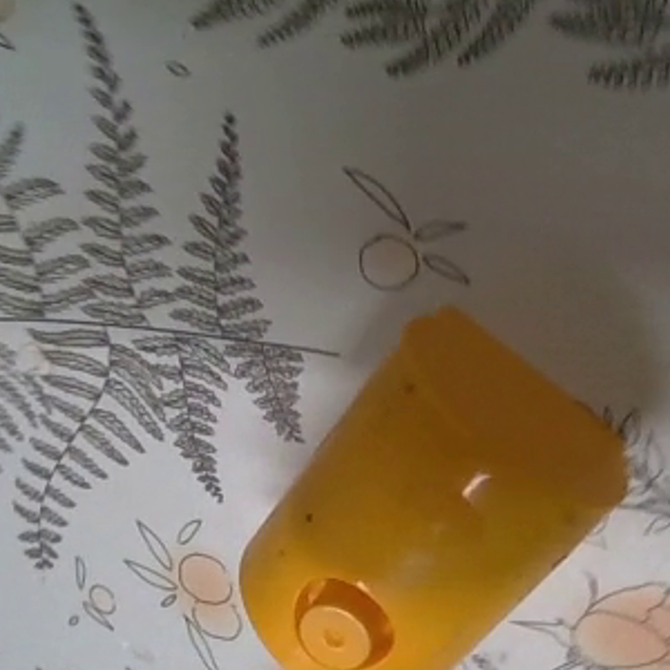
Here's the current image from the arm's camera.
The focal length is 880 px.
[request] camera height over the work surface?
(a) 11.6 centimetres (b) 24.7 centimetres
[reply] a
